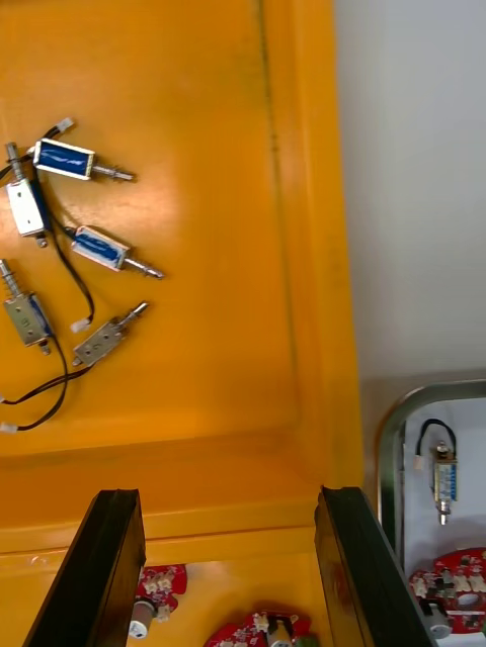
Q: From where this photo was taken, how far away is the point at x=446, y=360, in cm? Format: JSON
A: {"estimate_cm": 25.2}
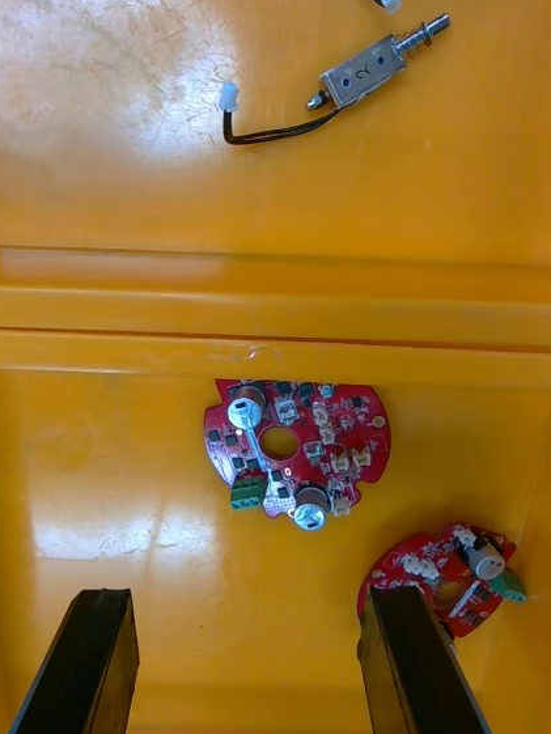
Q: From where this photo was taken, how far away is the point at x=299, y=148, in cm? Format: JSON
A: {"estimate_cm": 22.0}
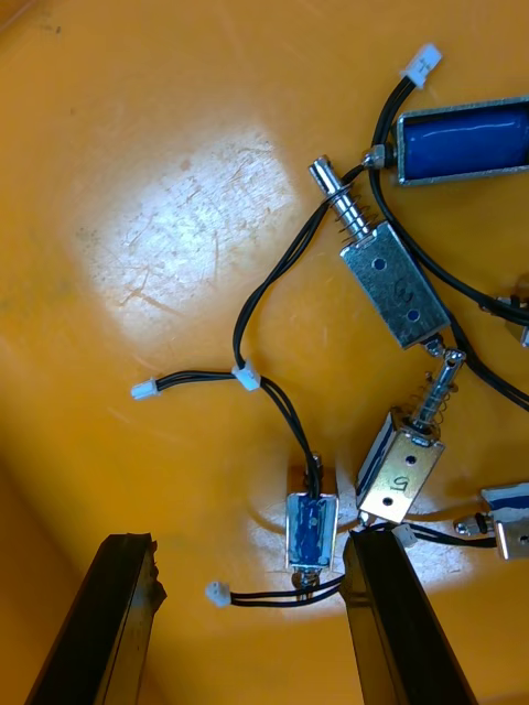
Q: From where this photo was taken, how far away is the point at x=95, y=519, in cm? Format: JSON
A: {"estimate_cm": 16.7}
